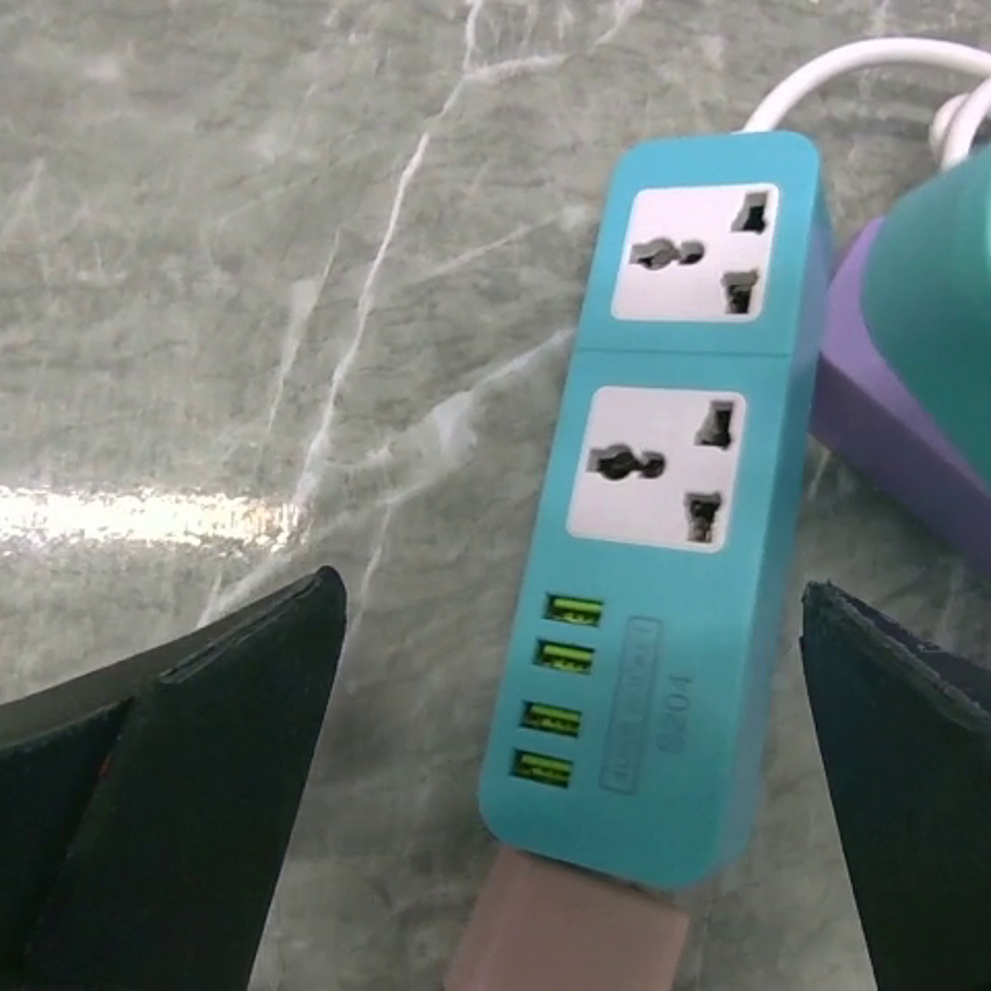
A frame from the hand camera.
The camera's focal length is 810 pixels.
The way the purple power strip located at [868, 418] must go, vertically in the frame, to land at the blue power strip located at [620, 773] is down.
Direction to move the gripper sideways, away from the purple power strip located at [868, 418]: left.
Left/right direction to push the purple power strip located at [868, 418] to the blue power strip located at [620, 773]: left.
